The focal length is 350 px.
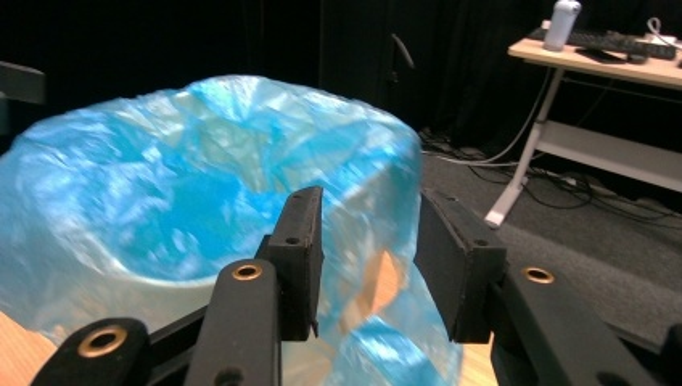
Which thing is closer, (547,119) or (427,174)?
(547,119)

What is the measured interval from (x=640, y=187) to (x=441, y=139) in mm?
1008

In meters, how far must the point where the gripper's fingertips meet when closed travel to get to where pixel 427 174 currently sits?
1.824

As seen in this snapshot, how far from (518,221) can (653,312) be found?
1.796 ft

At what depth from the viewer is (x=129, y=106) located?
23.1 centimetres

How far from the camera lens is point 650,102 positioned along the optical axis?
4.795 feet

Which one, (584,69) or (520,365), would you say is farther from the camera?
(584,69)

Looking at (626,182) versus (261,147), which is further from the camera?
(626,182)

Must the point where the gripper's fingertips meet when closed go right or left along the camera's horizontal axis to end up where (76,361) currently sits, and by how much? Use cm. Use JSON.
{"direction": "left", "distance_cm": 4.7}

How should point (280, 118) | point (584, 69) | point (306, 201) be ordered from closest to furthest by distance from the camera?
1. point (306, 201)
2. point (280, 118)
3. point (584, 69)

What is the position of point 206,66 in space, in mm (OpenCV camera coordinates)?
(-532, -501, 1384)

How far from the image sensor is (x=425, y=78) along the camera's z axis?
188.1cm

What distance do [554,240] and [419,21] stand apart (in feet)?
3.686

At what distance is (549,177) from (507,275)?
2.100m

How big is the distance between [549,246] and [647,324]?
39.0 centimetres

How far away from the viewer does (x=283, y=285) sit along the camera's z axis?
0.074 m

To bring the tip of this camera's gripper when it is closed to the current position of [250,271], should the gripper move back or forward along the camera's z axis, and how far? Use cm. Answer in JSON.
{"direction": "back", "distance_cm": 4.2}

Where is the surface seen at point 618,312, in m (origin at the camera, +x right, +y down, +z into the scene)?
(0.952, 0.412, 1.187)

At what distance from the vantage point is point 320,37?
1.342 m

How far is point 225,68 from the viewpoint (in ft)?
4.725

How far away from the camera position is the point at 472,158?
1.989m

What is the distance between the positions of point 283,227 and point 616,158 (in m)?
1.829

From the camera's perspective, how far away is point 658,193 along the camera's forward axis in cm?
165.5

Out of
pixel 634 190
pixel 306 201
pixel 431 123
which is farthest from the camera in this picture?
pixel 431 123

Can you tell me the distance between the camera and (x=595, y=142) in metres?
1.486

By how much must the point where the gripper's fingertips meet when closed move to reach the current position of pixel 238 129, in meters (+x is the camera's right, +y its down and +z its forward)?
(-0.087, -0.055, 0.156)

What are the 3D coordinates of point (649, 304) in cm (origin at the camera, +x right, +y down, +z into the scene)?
(108.2, 39.4, 121.8)
